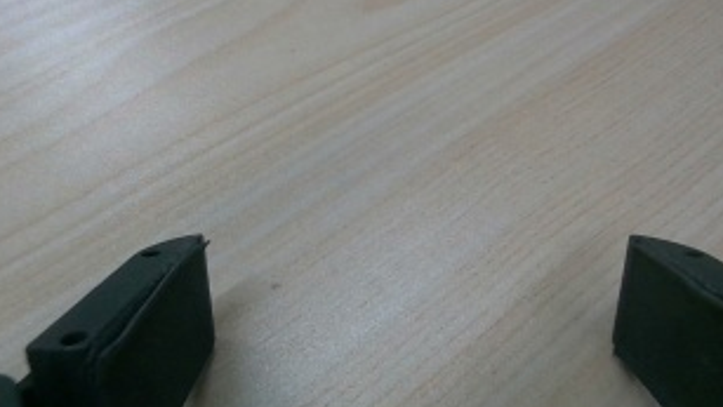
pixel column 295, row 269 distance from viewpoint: 0.113 m.
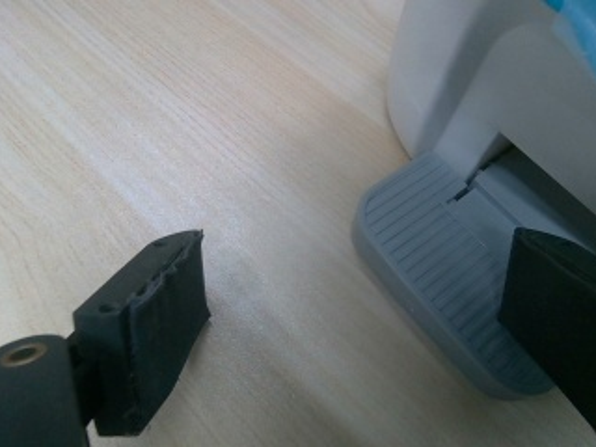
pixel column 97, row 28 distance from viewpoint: 0.157 m.
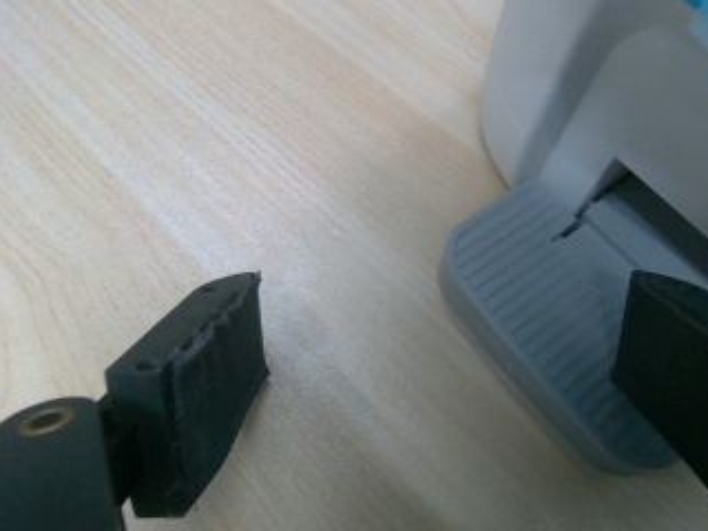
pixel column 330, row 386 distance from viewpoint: 0.107 m.
